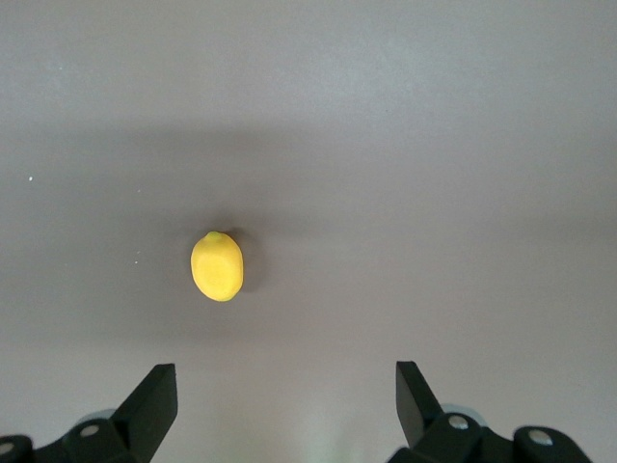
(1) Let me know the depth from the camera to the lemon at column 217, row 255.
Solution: That's 44.5 cm.
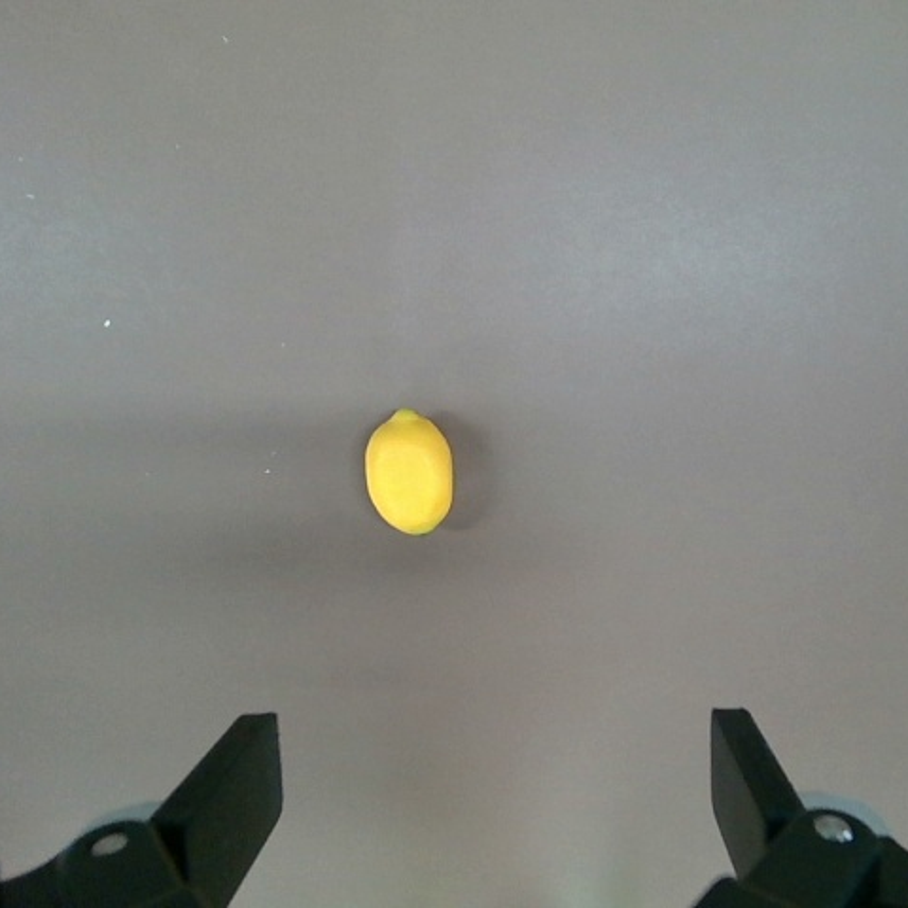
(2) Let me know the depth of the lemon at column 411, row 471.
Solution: That's 51.2 cm.
